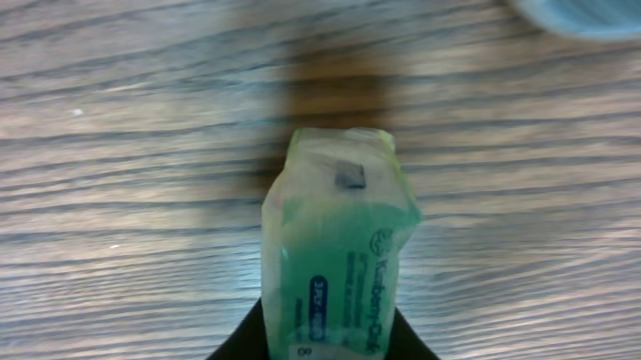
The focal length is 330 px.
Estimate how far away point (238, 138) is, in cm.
9.3
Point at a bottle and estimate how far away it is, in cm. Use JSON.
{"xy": [599, 20], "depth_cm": 8.2}
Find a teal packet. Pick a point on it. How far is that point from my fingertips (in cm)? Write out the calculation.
Where the fingertips would meet: pixel (318, 295), depth ≈ 9.5 cm
Teal packet: pixel (342, 214), depth ≈ 6.0 cm
Forward = object depth - fingertip depth = 6.0 - 9.5 = -3.5 cm
Right of the fingertips ≈ 0.5 cm
Down from the fingertips ≈ -2.7 cm
Distance = √(forward² + right² + down²) = √((-3.5)² + 0.5² + (-2.7)²) = 4.4 cm
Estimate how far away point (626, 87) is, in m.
0.089
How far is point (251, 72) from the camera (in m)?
0.087
